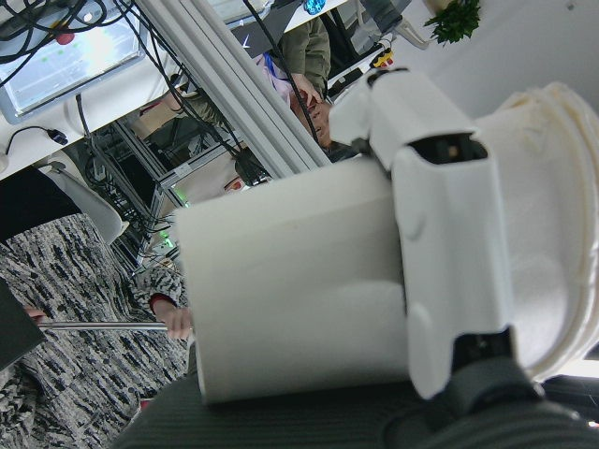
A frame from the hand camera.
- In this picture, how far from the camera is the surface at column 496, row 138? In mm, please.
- 110 mm, roughly.
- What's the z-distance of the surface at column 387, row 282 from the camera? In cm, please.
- 11.0 cm from the camera.
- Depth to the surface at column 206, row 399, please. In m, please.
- The surface at column 206, row 399 sits about 0.113 m away.
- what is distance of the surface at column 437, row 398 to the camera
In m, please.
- I'd say 0.094 m.
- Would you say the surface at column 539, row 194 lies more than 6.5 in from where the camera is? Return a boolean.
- False
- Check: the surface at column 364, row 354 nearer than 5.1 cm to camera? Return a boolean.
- False
